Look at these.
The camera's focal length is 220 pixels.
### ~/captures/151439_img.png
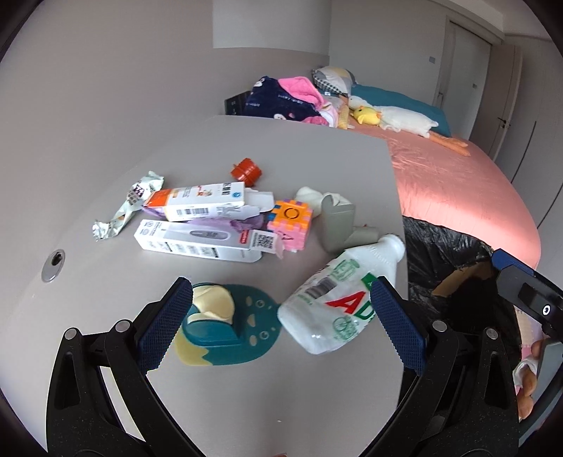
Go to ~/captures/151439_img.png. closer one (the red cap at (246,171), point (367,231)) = point (367,231)
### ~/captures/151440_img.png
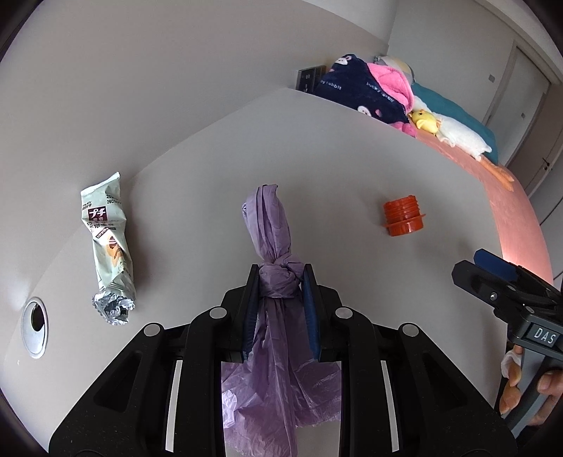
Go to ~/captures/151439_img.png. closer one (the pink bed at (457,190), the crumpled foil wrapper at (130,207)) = the crumpled foil wrapper
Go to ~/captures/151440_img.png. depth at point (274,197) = 13.5 centimeters
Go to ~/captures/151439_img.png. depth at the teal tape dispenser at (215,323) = 13.8 centimeters
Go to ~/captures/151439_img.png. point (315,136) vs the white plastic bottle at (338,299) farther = point (315,136)
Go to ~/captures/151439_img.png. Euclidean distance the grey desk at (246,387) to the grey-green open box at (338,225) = 16.7 centimeters
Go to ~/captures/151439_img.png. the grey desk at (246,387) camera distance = 13.5 centimeters
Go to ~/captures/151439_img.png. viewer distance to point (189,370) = 13.9 centimeters
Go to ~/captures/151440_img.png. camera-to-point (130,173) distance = 20.0 centimeters
